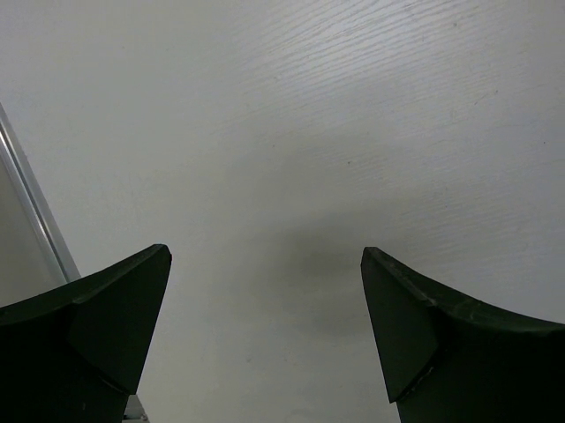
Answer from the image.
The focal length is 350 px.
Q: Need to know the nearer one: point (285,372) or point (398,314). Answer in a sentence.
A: The nearer one is point (398,314).
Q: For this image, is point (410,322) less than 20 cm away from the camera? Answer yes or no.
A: yes
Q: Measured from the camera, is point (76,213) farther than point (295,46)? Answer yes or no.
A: yes
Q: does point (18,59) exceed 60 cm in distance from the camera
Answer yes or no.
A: no
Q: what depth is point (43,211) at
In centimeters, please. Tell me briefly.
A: Estimated at 36.2 cm.
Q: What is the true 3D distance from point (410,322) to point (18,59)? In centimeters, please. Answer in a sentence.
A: They're about 39.5 cm apart.
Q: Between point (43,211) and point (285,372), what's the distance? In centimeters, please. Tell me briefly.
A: About 30.1 cm.
